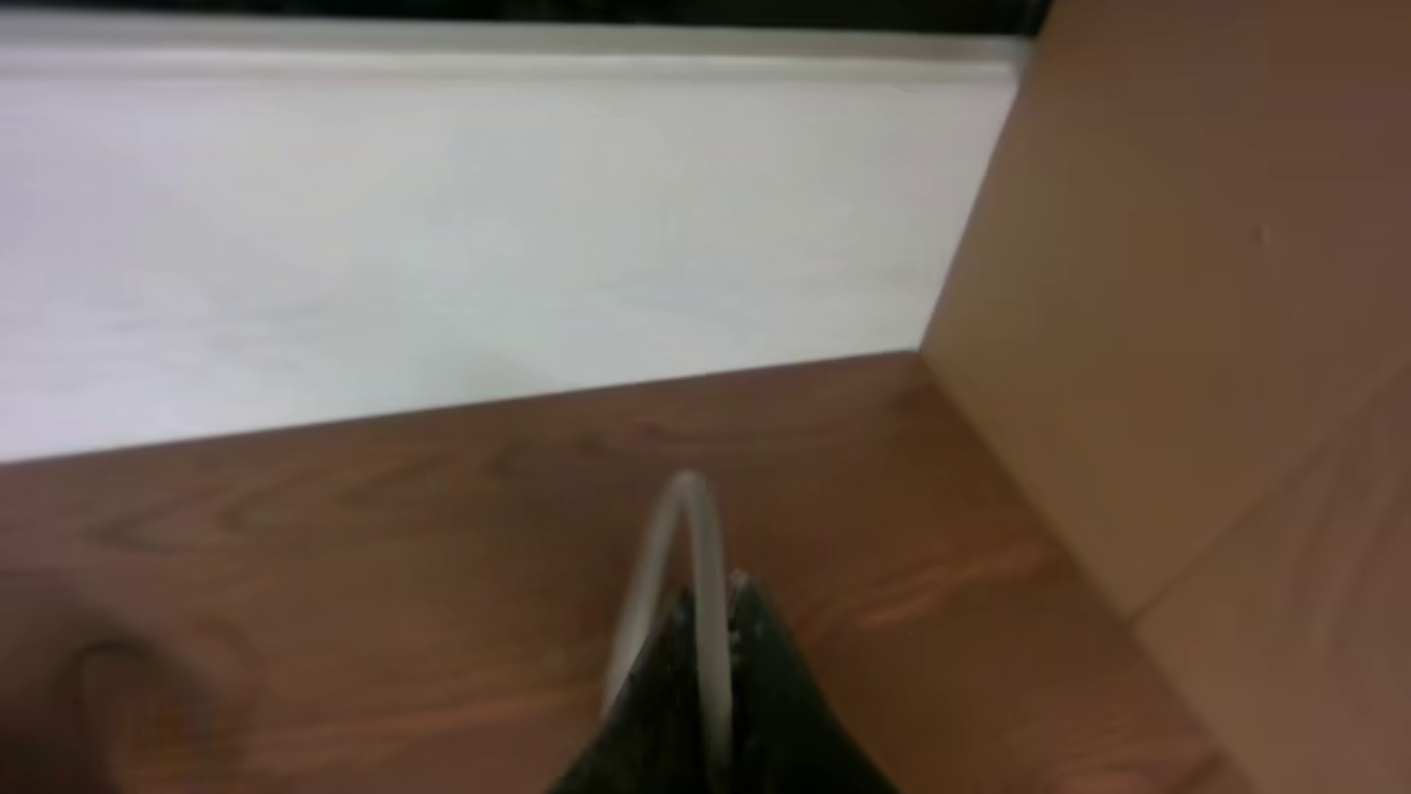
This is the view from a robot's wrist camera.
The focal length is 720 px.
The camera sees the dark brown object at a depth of 618 millimetres.
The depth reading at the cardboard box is 596 millimetres.
